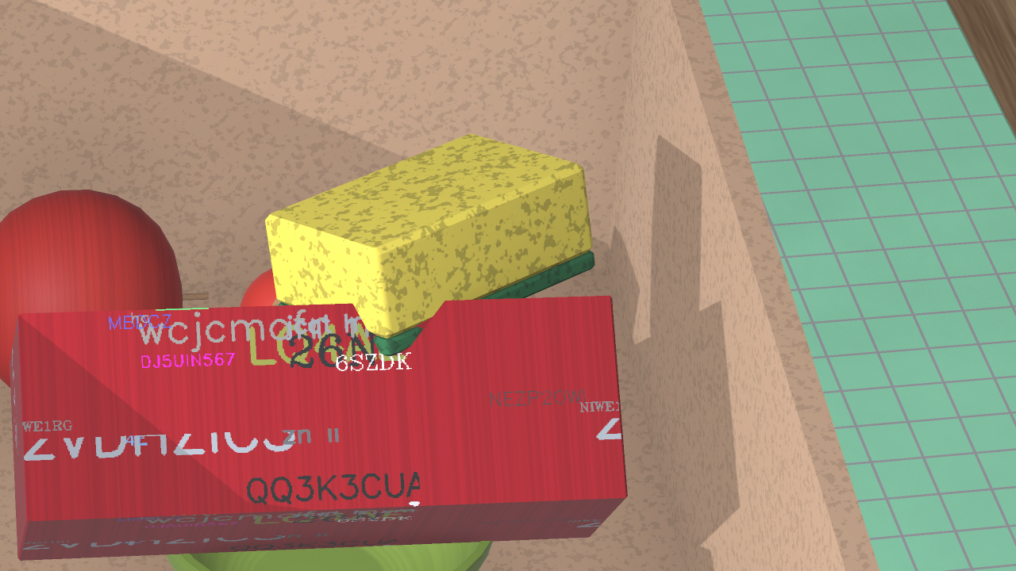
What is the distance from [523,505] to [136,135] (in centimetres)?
26.8

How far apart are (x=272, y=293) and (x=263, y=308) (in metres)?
0.179

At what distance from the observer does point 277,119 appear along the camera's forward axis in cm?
155.1

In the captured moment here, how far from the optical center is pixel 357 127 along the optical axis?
1.559 m

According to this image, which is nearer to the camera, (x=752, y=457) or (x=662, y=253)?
(x=752, y=457)

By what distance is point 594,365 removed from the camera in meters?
1.372

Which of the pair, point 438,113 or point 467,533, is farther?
point 438,113

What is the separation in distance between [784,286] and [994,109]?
1.314 ft

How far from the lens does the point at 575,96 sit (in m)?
1.565

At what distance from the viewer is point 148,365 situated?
4.423 feet

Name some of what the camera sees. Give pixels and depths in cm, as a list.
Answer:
- sponge (434,235): 136.1 cm

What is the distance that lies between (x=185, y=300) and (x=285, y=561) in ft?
0.376

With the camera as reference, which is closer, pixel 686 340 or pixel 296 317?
pixel 296 317

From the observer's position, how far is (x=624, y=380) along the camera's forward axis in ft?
5.154

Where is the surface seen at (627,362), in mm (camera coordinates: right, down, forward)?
(46, 30, 1579)

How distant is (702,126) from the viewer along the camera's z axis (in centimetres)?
143.2

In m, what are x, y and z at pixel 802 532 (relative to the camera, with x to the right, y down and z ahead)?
(0.094, 0.079, 1.306)

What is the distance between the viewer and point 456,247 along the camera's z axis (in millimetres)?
1368
